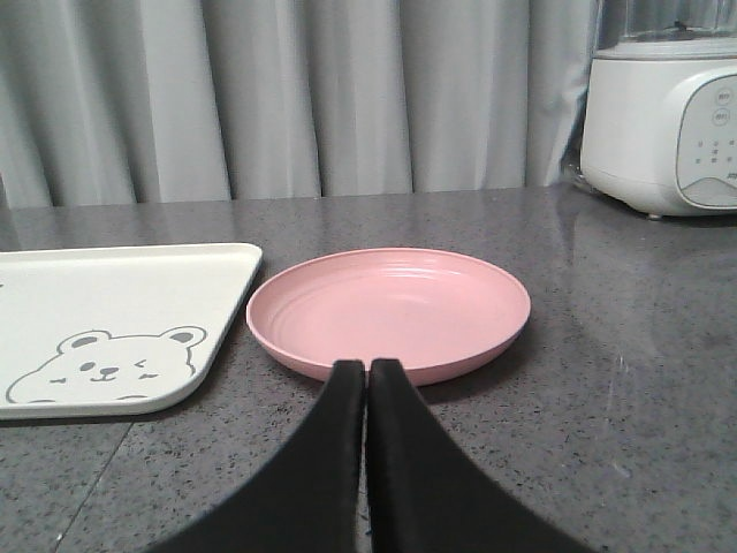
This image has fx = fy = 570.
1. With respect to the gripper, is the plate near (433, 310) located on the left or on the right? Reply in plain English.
Going by the photo, right.
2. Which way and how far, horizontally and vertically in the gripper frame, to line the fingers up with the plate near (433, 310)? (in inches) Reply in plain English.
It's 2.0 inches to the right and 4.7 inches down in the gripper's frame.
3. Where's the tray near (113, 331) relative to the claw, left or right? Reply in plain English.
That's left.
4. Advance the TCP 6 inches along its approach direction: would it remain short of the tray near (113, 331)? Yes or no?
Yes.
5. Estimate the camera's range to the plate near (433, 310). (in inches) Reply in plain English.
About 17.0 inches.
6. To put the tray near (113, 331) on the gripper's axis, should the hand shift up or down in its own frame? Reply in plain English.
For pointing at the tray near (113, 331), the required vertical shift in gripper coordinates is down.
